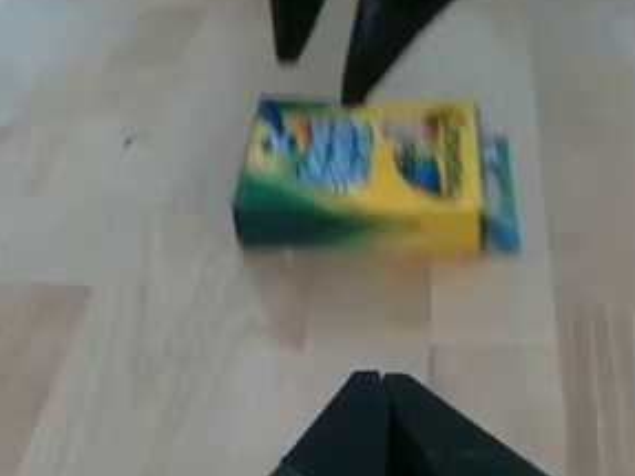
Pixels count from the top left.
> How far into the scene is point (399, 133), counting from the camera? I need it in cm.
30.8 cm
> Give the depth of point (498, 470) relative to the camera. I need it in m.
0.072 m
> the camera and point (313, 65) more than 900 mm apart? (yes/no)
no
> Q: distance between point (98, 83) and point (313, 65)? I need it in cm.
11.8 cm
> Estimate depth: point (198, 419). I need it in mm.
252 mm
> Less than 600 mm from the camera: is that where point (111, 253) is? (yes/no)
yes
